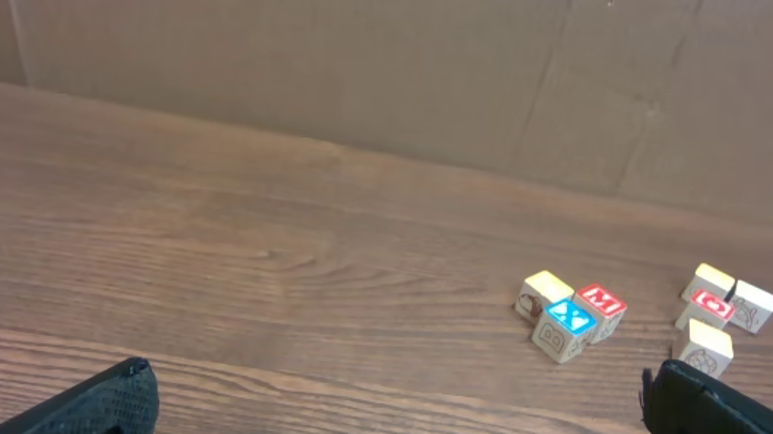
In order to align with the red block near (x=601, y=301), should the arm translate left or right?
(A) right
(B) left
A
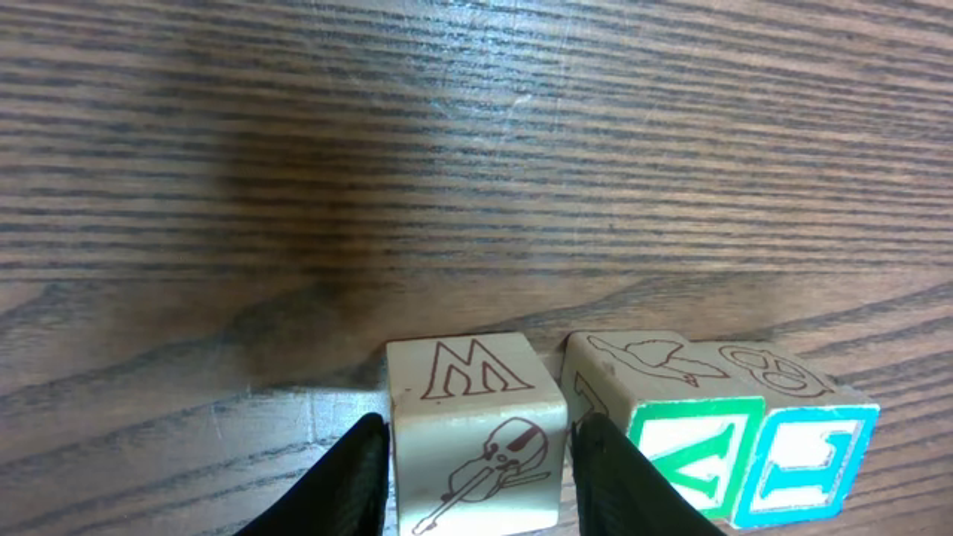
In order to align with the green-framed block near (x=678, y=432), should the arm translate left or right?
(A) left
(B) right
B
